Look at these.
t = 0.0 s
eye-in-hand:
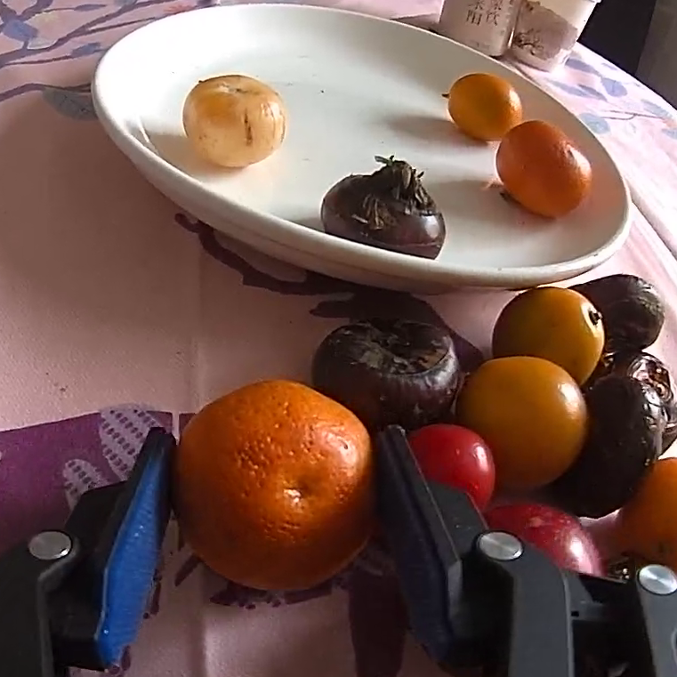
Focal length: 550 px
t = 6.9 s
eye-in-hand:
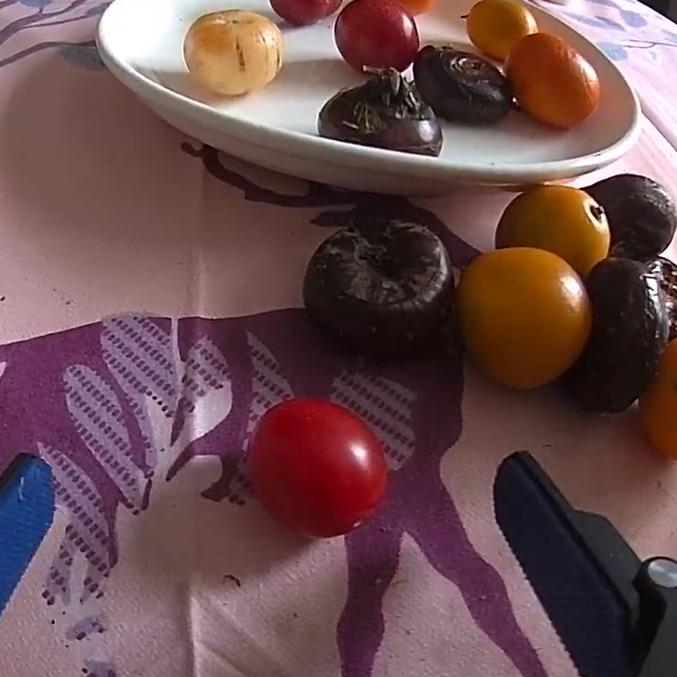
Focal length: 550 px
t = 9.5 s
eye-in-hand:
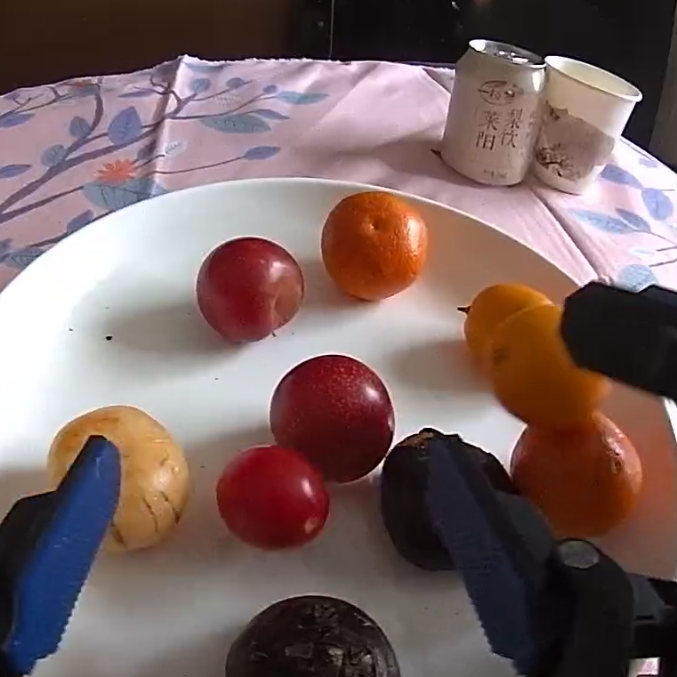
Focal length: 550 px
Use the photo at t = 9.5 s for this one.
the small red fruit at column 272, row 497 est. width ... 3.1 centimetres
